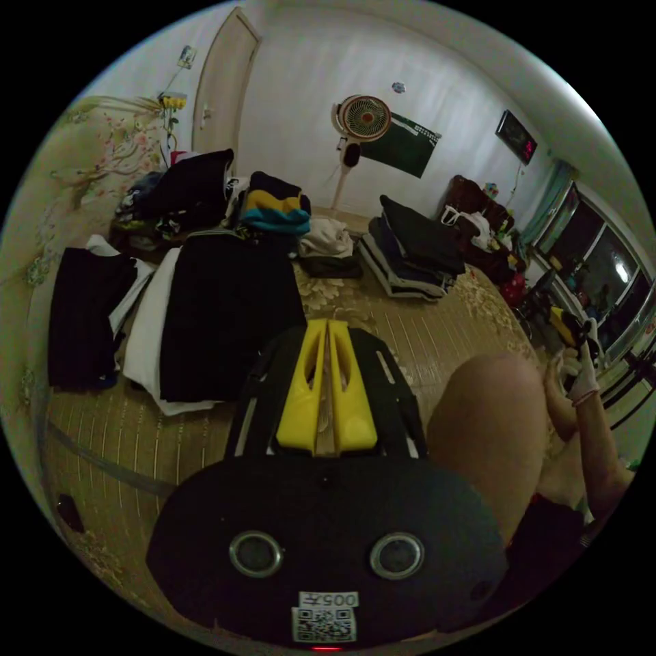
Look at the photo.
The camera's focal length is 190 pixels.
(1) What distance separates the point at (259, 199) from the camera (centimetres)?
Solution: Depth: 43.9 centimetres.
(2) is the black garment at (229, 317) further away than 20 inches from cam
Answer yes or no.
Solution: no
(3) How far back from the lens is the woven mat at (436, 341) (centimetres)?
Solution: Looks like 60.1 centimetres.
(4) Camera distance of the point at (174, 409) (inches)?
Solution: 9.7 inches from the camera.
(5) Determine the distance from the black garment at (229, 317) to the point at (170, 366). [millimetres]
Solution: Somewhere around 133 millimetres.
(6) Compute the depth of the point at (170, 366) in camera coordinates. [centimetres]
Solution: It's roughly 23.9 centimetres from the lens.
